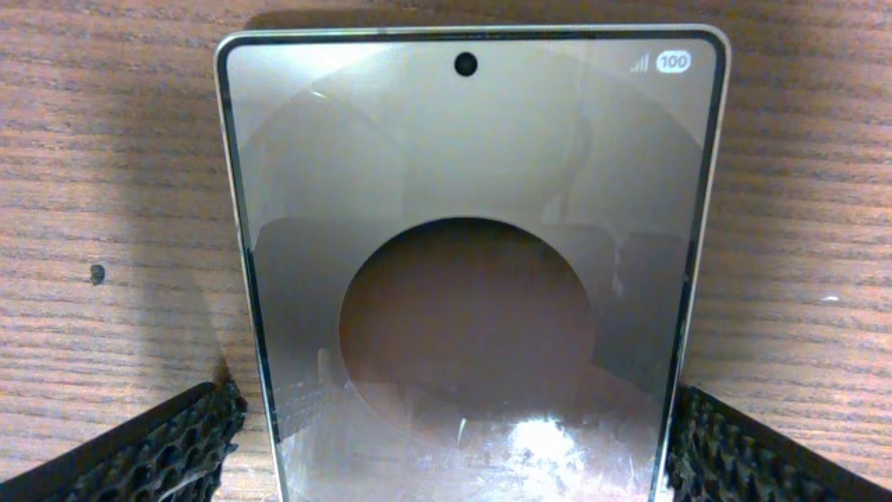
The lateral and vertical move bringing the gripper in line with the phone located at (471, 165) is 0.4 cm to the right and 5.3 cm up.
